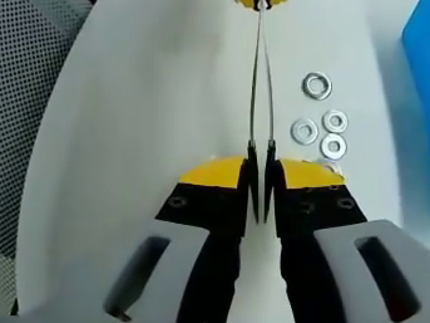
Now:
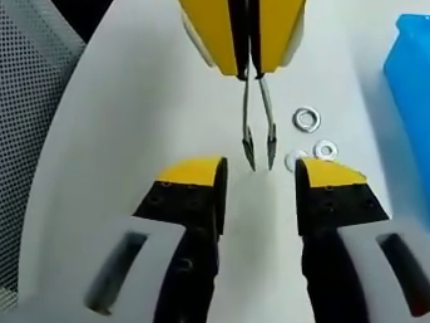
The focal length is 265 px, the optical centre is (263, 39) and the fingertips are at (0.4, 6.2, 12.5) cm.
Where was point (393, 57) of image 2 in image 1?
[411, 24]
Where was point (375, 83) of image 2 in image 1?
[392, 51]
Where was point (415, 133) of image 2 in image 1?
out of view
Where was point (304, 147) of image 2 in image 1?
[312, 116]
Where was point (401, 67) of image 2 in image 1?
[420, 36]
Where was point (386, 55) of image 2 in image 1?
[405, 22]
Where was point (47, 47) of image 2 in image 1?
[51, 9]
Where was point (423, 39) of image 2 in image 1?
out of view
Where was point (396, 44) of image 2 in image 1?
[416, 11]
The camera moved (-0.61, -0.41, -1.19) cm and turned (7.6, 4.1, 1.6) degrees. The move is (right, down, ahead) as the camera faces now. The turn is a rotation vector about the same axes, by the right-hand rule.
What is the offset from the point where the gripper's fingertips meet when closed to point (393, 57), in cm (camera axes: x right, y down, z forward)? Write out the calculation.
Match in image 1: (411, 24)
Lens distortion: too large to triangulate
Depth ≈ 19.4 cm
Right of the camera ≈ 10.3 cm
Down from the camera ≈ 1.4 cm
Offset = (right, down, depth) - fingertips = (10.3, 1.4, 19.4) - (0.4, 6.2, 12.5) = (9.9, -4.8, 6.9) cm
Is that point where the fingertips would close? no
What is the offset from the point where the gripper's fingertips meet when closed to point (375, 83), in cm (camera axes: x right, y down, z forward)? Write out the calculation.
Match in image 1: (392, 51)
Lens distortion: too large to triangulate
Depth ≈ 20.2 cm
Right of the camera ≈ 9.2 cm
Down from the camera ≈ 3.6 cm
Offset = (right, down, depth) - fingertips = (9.2, 3.6, 20.2) - (0.4, 6.2, 12.5) = (8.8, -2.6, 7.7) cm
Is that point where the fingertips would close? no
